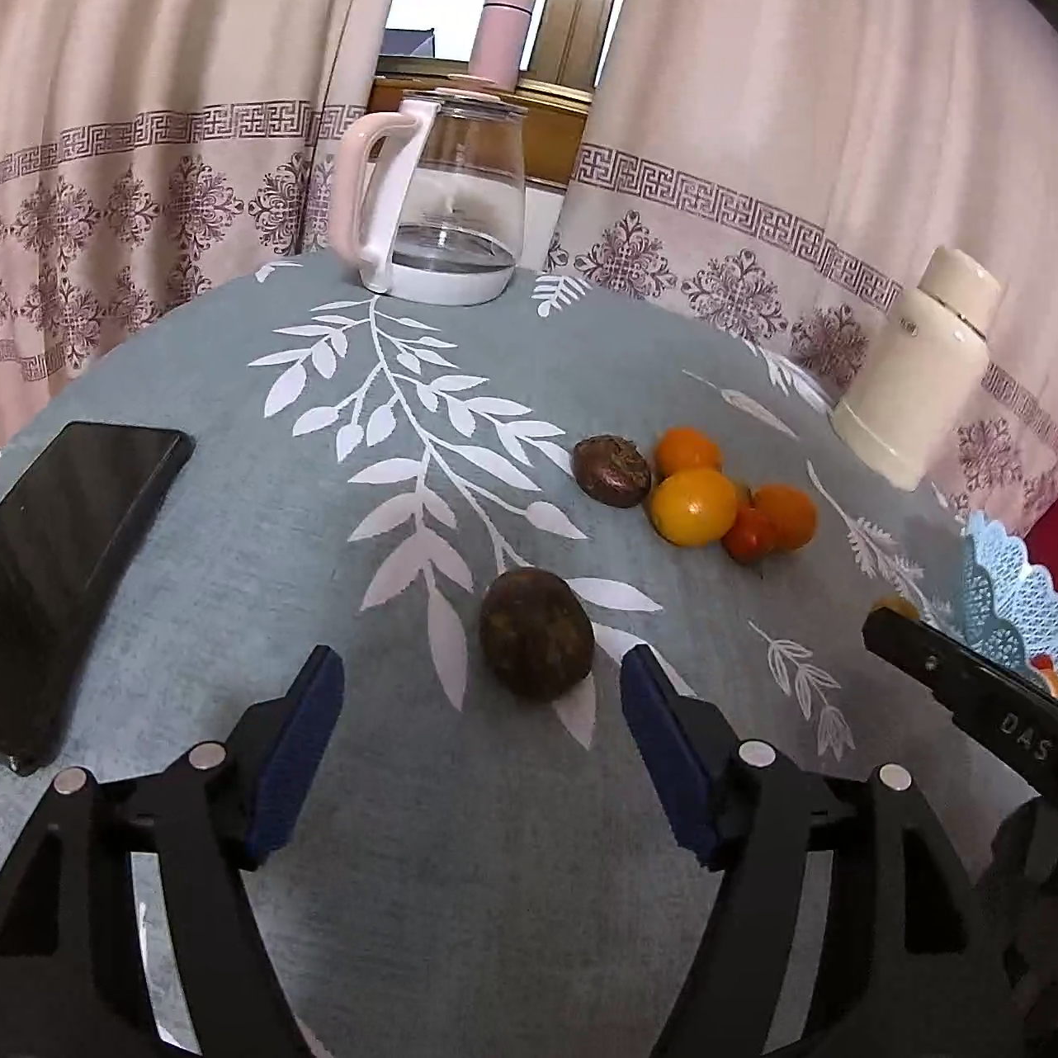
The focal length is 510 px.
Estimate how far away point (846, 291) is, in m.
0.51
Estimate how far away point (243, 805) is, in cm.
6.4
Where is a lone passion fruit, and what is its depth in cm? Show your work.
Position in the image: (537, 644)
Edges: (494, 581), (574, 687)
Span in the image = sqrt((574 - 494)^2 + (687 - 581)^2) = 133 px
True span ≈ 4.3 cm
Depth = focal length * true span / span in the image = 510 * 4.3 / 133 = 16.5 cm
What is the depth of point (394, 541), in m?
0.20
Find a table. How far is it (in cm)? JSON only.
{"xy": [285, 555], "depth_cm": 17.9}
